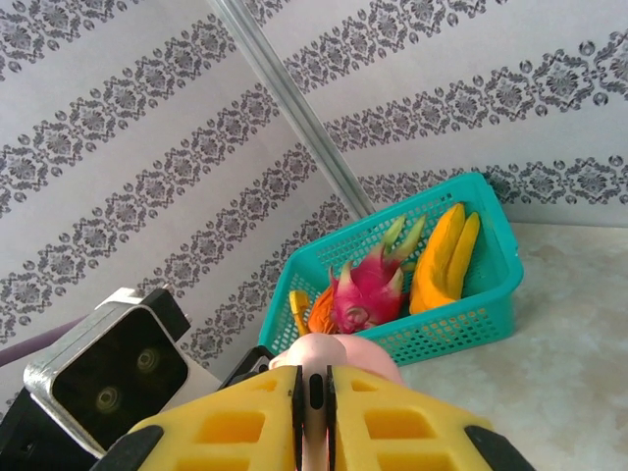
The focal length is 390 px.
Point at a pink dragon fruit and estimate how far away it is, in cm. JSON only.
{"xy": [369, 296], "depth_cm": 51.6}
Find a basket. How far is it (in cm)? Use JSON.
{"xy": [481, 319], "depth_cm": 41.7}
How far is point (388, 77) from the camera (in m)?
0.57
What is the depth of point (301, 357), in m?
0.10
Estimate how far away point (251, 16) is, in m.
0.68
